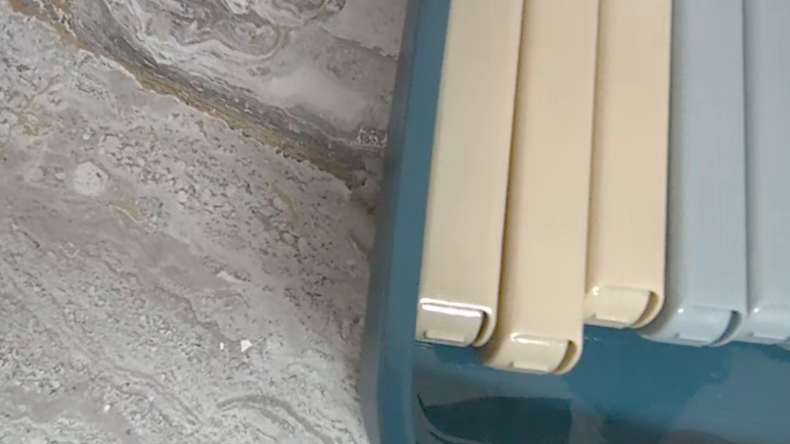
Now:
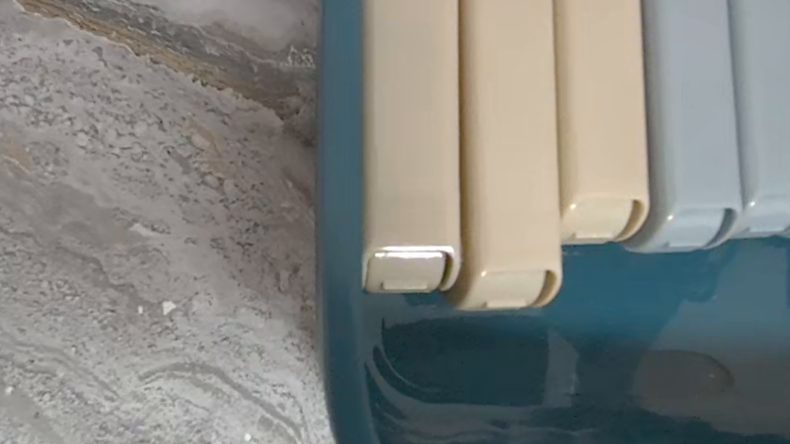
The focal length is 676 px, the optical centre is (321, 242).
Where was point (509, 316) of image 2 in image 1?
[533, 379]
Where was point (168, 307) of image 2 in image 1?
[246, 345]
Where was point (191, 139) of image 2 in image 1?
[273, 202]
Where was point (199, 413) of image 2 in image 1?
[266, 441]
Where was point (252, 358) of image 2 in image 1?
[315, 395]
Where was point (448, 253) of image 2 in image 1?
[486, 312]
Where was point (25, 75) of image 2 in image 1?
[139, 141]
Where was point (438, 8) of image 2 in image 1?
[491, 104]
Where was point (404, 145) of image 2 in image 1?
[460, 216]
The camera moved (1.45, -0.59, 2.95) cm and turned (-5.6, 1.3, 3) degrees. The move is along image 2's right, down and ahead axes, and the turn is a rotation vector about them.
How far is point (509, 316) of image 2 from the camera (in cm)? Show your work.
In image 1: (533, 379)
Lens distortion: small, but non-square pixels can throw off triangulation
Depth ≈ 20.7 cm
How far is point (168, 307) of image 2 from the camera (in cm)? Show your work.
In image 1: (246, 345)
Lens distortion: small
With the camera's turn undone = (246, 345) rotated by (5.6, -1.3, -3) degrees = (235, 283)
Parallax in x = 235 − 168 = 67 px
Pixels from centre = 235 − 321 = -86 px
Depth = (focal length × move right − pixels from centre × move ahead) ÷ parallax = (676 × 1.45 − (-86) × 2.95) ÷ 67 = (980.2 − (-253.7)) ÷ 67 = 1233.9 ÷ 67 = 18.4 cm
